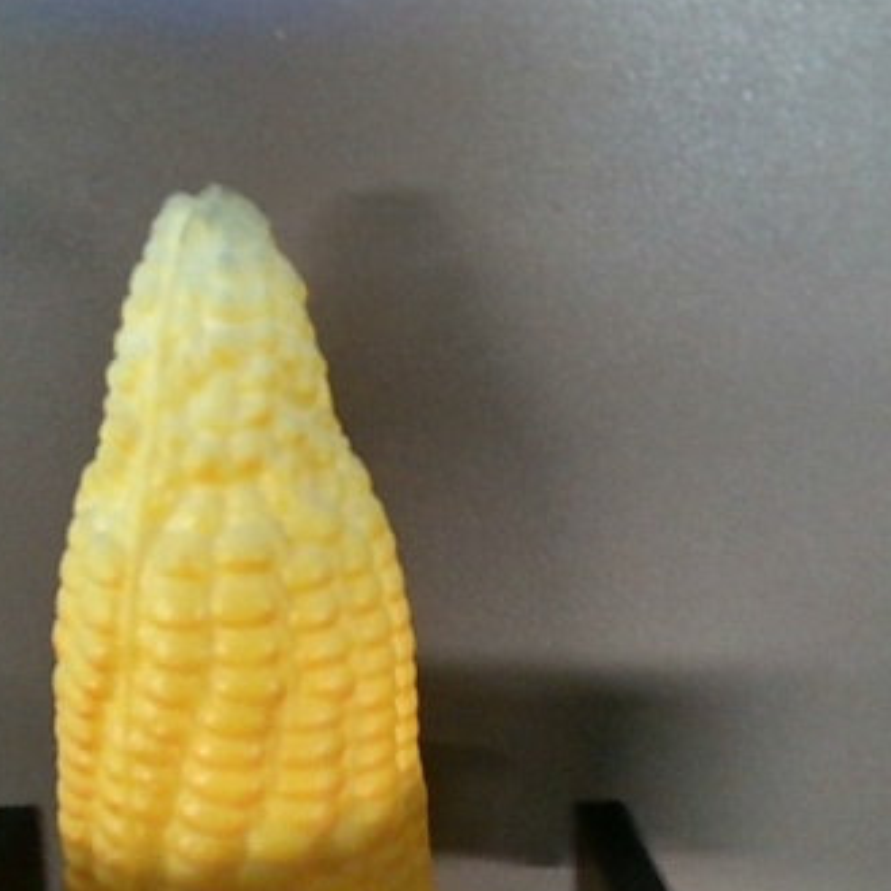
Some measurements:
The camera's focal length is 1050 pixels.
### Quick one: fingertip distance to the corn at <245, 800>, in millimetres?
56 millimetres

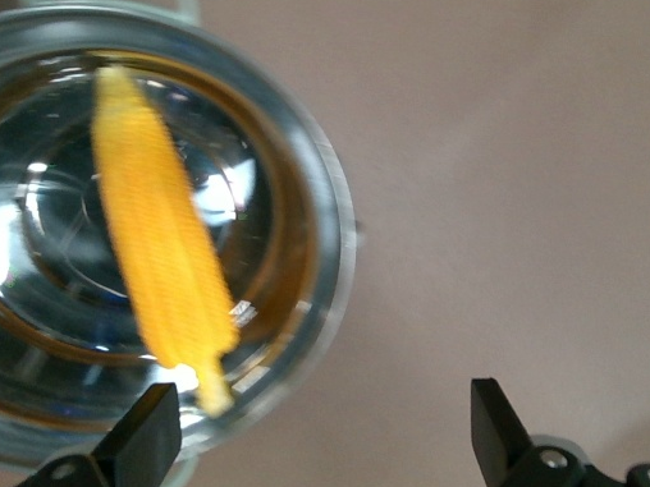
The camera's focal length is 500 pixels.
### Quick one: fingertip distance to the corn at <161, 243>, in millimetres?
139 millimetres

